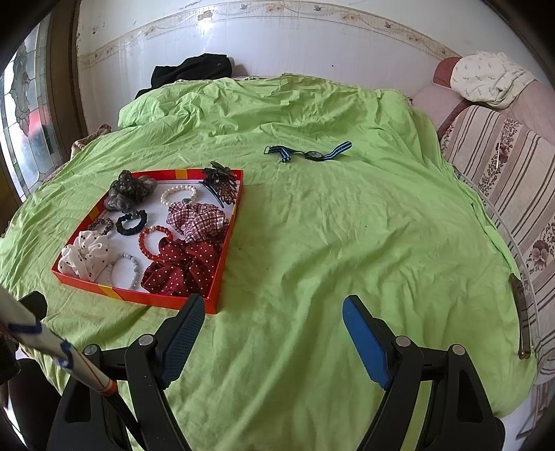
[INFO] camera range gap the spot at x=359, y=185 over the spot at x=168, y=247 (centimetres): 18.9
[INFO] less depth (the spot at x=259, y=176 vs the spot at x=258, y=380): spot at x=258, y=380
[INFO] Euclidean distance the spot at x=168, y=247 to the spot at x=259, y=176 (centimetres): 24.7
